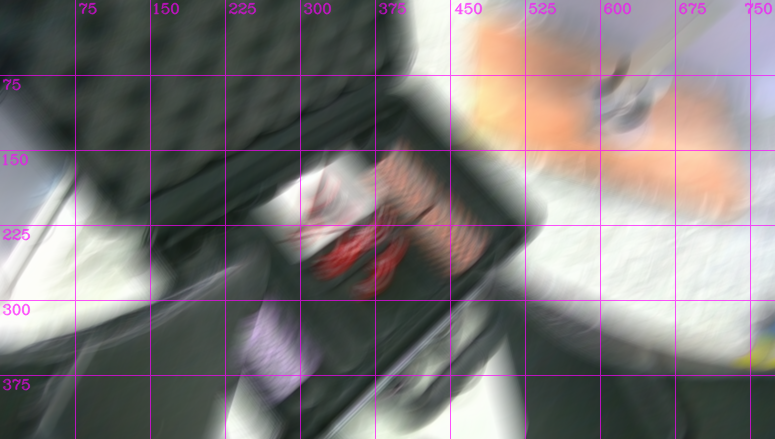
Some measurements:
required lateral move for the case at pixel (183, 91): Left
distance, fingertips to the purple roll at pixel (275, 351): 0.195 m
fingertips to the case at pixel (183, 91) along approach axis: 0.186 m
